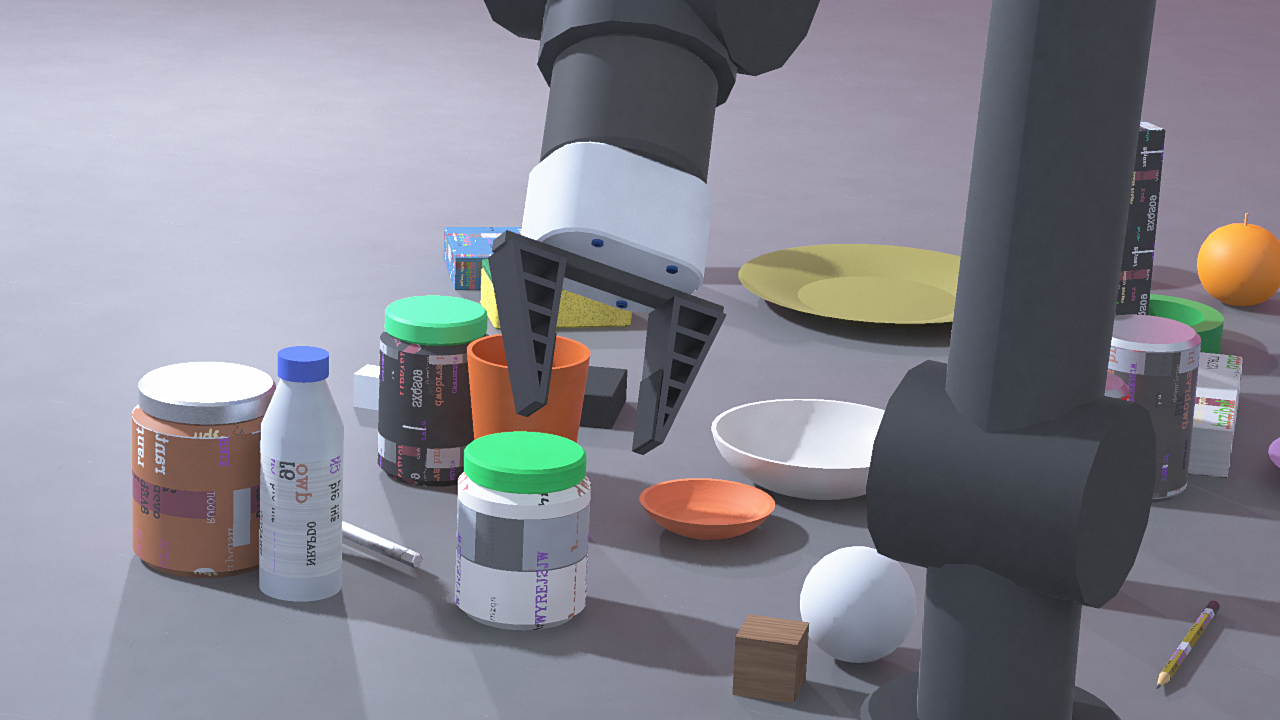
**Question:** the depth at the ball located at (858,604)? Measure in meters.
**Answer:** 1.87

**Question:** I want to know how far the pencil located at (1188,643) is from the ball located at (858,604). Measure in meters.
**Answer:** 0.21

**Question:** Which sits further from the lens, the pencil located at (1188,643) or pixel (776,323)?
**Answer:** pixel (776,323)

**Question:** I want to know how far the jar located at (426,388) is from the bowl located at (707,507). Measure in meters.
**Answer:** 0.20

**Question:** Report the depth value at the bowl located at (707,507). Measure in meters.
**Answer:** 2.13

**Question:** What's the camera's distance to the jar located at (426,388)? Measure in meters.
**Answer:** 2.13

